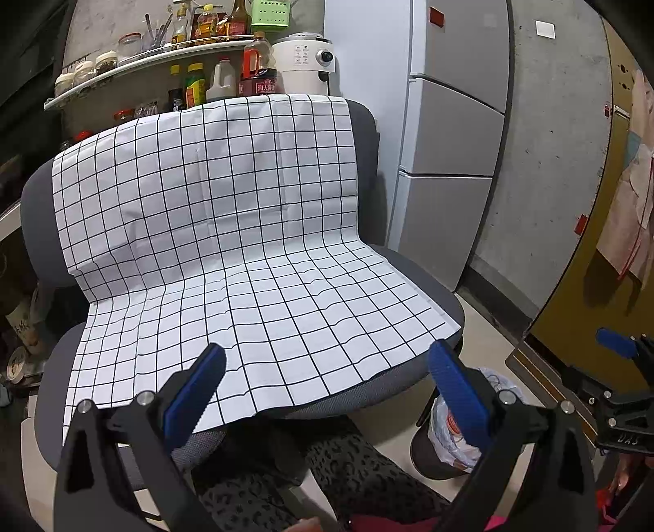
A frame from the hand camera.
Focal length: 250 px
If you stretched a string from the spot at (307,288) straight to the spot at (279,249), how long would it be? Roughly is fine. 6 in
Quick check: how far is the spot at (195,333) from the spot at (298,363)? Roughly is fine. 7 in
Estimate depth: the spot at (195,333). Roughly is fine. 14 in
